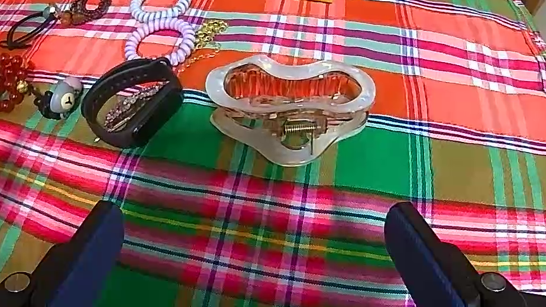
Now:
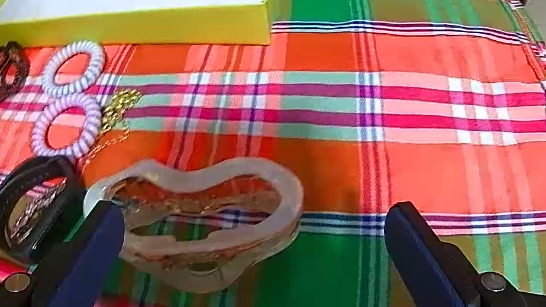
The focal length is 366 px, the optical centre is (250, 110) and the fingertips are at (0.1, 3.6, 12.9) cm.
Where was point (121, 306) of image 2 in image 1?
[219, 177]
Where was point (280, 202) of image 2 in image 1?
[360, 91]
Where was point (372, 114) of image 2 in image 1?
[411, 57]
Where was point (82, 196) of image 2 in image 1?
[181, 95]
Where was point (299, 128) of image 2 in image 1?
[358, 59]
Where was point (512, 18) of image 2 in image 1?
[515, 11]
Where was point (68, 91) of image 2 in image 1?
[159, 17]
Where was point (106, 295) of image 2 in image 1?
[205, 169]
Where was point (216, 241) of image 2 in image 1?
[319, 107]
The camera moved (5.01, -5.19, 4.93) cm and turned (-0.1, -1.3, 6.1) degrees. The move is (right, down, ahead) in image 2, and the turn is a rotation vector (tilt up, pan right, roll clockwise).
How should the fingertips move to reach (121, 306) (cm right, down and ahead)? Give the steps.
Match in image 1: (219, 177)
Lens distortion: too large to triangulate
Estimated depth ≈ 14.1 cm
Right of the camera ≈ -5.9 cm
Down from the camera ≈ 8.9 cm
Offset = (right, down, depth) − fingertips = (-5.9, 8.9, 14.1) − (0.1, 3.6, 12.9) = (-6.0, 5.3, 1.2) cm
Between the fingers? no
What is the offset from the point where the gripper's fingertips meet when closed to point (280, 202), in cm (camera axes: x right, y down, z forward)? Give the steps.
Match in image 1: (360, 91)
Lens distortion: small
Corrected for the turn = (360, 91) rotated by (0.1, 1.3, -6.1) degrees = (366, 78)
Shift in y = 78 − 202 = -124 px
Pixels from centre = 78 − 110 = -32 px
Depth = (focal length × move down − pixels from centre × move ahead) / shift = (366 × (-5.19) − (-32) × 4.93) / (-124) = (-1899.54 − (-157.76)) / (-124) = -1741.78 / (-124) = 14.0 cm
Right of the camera = (x − centre x) × depth / focal length = (280 − 250) × 14.0 / 366 = 1.1 cm
Down from the camera = (y − centre y) × depth / focal length = (202 − 110) × 14.0 / 366 = 3.5 cm
Offset = (right, down, depth) − fingertips = (1.1, 3.5, 14.0) − (0.1, 3.6, 12.9) = (1.0, -0.1, 1.1) cm
Between the fingers? maybe
